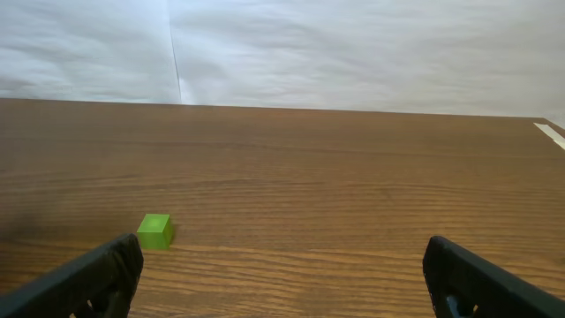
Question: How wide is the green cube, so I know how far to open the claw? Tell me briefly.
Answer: It's about 35 mm across.

